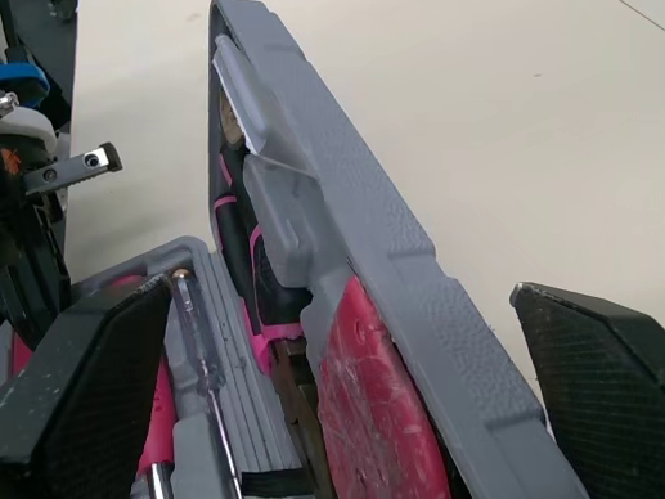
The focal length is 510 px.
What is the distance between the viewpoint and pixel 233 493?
186 mm

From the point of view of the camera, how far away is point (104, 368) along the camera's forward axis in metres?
0.066

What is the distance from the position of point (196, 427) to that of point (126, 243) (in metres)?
0.140

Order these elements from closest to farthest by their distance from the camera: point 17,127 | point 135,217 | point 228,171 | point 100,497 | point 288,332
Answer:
point 100,497
point 288,332
point 228,171
point 17,127
point 135,217

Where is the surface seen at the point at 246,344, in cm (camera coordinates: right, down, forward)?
(-3.9, 4.2, 22.2)

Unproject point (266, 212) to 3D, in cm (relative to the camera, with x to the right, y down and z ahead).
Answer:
(-1.6, -0.9, 12.0)

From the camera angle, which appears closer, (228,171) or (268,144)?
(268,144)

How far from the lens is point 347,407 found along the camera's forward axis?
0.096 meters

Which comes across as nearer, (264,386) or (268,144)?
(268,144)

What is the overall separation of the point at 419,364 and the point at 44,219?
0.704ft

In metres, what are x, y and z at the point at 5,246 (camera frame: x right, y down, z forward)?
(-0.143, -0.001, 0.212)

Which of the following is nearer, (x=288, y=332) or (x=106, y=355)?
(x=106, y=355)

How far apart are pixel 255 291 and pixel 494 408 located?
0.104 metres

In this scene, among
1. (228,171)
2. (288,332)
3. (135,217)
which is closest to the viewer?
(288,332)

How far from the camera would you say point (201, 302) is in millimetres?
240

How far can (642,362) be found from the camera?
67 mm

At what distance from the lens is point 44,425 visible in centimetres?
5.4

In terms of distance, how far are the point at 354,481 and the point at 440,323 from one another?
4.8 cm

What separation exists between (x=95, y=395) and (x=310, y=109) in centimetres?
7.3

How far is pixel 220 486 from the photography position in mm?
188

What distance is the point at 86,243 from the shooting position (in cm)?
30.6

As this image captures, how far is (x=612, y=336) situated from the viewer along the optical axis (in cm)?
7.1
